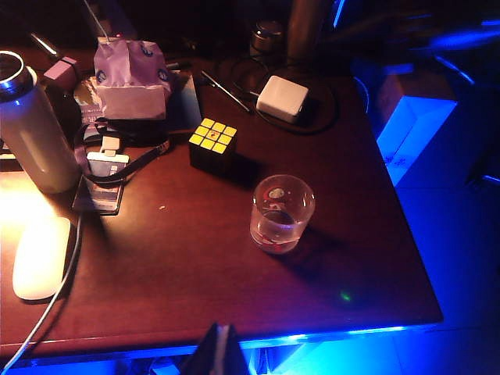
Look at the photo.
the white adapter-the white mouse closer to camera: white mouse
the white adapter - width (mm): 79
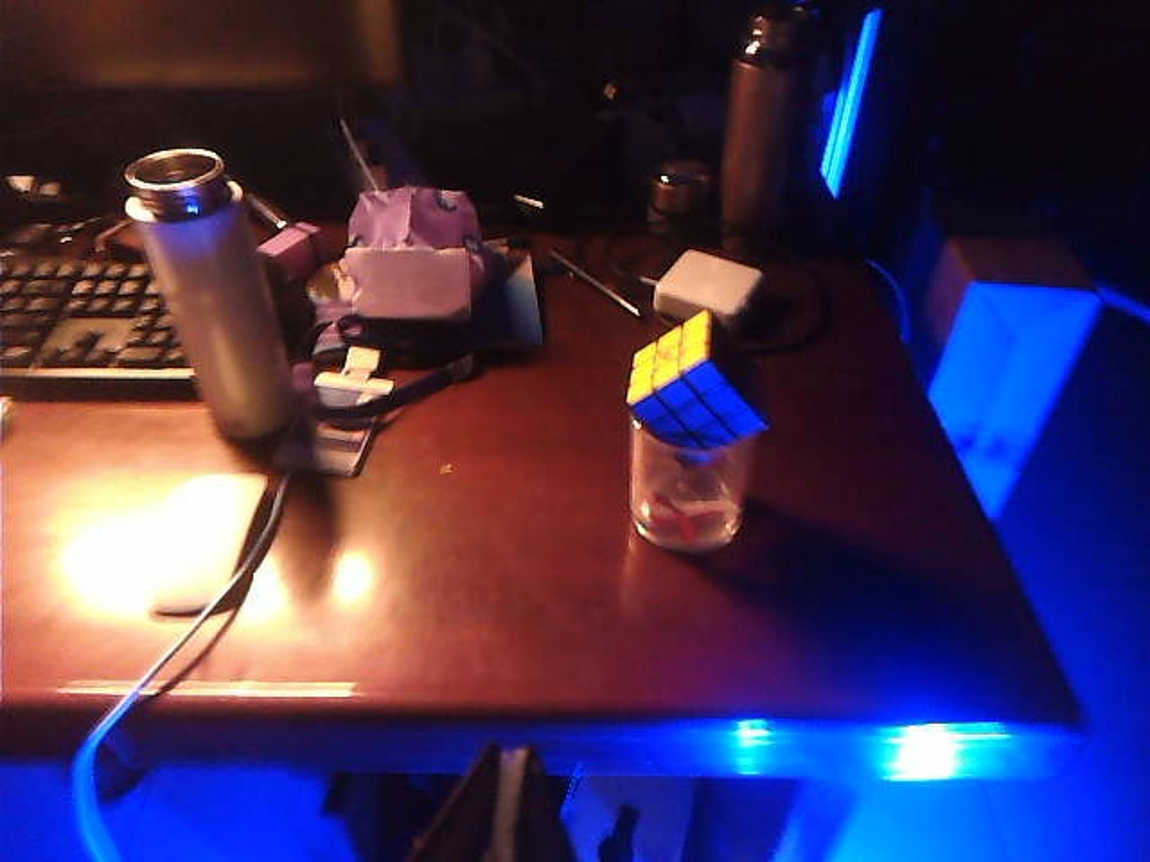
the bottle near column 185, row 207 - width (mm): 64
